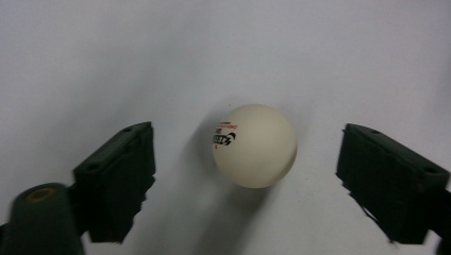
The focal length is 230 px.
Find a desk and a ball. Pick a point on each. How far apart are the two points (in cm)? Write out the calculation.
Desk: at (107, 64), depth ≈ 13.0 cm
Ball: at (255, 145), depth ≈ 9.5 cm
Offset in the image plane ≈ 9.0 cm
Depth offset = 13.0 - 9.5 = 3.5 cm
Distance = √(offset in the image plane² + depth offset²) = √(9.0² + 3.5²) = 9.7 cm
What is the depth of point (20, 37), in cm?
12.6
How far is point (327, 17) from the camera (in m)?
0.156
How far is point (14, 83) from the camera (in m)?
0.121
